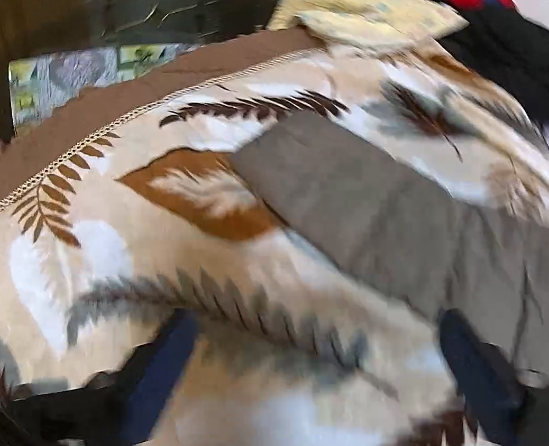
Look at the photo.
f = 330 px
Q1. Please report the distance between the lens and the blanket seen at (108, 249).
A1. ~24.2 cm

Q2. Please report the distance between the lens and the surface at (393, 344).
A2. ~21.5 cm

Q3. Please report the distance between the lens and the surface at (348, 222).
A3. ~26.0 cm

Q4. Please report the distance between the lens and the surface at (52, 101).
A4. ~49.0 cm

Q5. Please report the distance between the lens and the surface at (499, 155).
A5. ~36.1 cm

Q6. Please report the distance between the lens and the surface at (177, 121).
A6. ~34.1 cm

